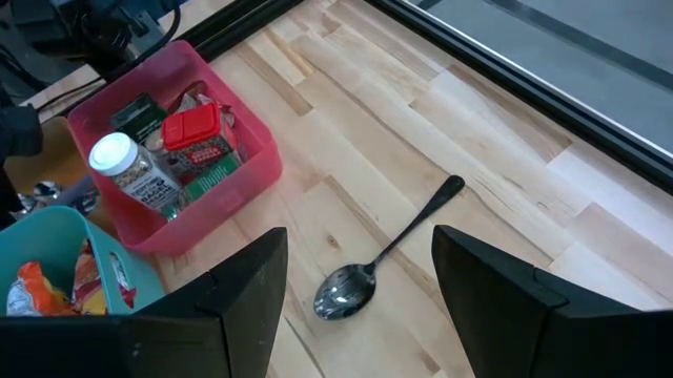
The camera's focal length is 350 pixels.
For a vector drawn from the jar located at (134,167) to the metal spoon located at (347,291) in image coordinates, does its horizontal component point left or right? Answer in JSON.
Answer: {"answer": "right"}
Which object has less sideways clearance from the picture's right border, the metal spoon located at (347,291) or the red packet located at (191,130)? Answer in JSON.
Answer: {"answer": "the metal spoon"}
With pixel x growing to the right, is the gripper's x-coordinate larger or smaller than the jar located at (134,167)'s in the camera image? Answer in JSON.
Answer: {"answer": "larger"}
